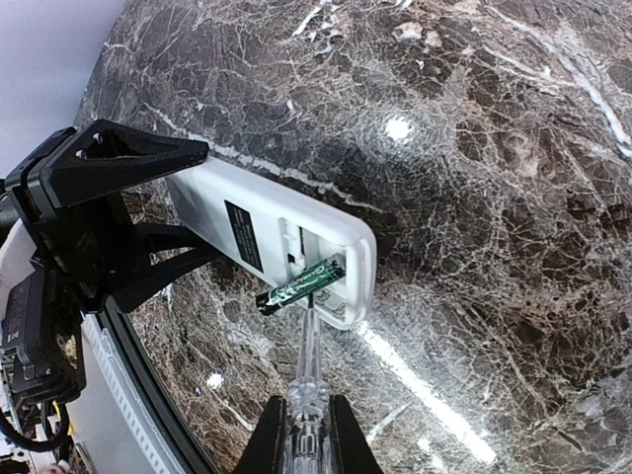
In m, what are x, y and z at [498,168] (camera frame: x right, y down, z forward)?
(0.083, -0.030, 0.129)

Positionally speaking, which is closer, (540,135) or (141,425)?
(540,135)

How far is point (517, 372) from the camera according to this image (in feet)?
0.395

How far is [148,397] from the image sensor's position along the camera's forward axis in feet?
0.960

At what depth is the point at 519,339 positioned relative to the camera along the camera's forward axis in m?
0.121

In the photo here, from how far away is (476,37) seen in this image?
131 millimetres

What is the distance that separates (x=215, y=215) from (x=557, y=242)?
0.155 metres

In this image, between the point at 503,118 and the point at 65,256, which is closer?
the point at 503,118

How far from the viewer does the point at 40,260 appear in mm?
142

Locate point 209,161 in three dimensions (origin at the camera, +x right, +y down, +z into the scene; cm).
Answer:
(-4.6, -3.6, 15.3)

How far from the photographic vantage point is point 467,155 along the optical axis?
137 millimetres

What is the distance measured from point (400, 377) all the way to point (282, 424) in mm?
98

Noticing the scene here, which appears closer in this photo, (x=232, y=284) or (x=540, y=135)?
(x=540, y=135)

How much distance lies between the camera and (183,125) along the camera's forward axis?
25.8 cm

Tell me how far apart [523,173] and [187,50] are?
0.286 metres

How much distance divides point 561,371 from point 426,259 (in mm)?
82

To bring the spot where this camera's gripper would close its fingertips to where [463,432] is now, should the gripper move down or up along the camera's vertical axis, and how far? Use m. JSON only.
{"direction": "down", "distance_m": 0.041}

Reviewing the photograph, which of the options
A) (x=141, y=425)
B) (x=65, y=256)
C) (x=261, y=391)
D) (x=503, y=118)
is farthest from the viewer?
(x=141, y=425)

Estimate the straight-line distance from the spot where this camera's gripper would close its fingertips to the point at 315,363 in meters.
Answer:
0.015

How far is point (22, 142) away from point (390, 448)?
0.697 meters

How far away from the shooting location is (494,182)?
0.427ft

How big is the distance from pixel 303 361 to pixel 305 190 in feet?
0.348

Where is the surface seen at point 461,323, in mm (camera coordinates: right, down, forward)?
(69, 38, 137)

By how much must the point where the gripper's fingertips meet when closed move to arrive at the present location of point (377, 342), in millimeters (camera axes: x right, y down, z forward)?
(35, 0, 67)

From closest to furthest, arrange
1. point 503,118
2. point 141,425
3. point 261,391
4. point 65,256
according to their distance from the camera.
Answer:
point 503,118 < point 65,256 < point 261,391 < point 141,425

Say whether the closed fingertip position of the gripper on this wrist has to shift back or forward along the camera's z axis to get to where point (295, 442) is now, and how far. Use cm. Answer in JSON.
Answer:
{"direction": "back", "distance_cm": 2.6}

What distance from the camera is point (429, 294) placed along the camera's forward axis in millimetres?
147
